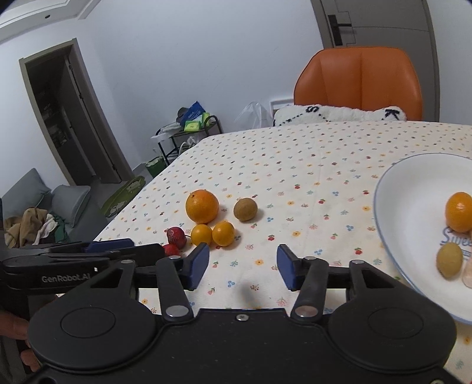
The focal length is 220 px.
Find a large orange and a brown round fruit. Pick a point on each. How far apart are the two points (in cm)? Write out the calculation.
Large orange: at (202, 206), depth ≈ 25.4 cm
Brown round fruit: at (244, 211), depth ≈ 24.3 cm
Offset across the image ≈ 4.9 cm
Depth offset = 25.4 − 24.3 = 1.1 cm
Total distance = √(offset across the image² + depth offset²) = √(4.9² + 1.1²) = 5.0 cm
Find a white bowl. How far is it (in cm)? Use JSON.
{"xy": [412, 195], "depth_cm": 18.0}
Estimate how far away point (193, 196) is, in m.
0.261
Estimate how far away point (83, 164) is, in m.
2.931
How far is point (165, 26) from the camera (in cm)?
142.7
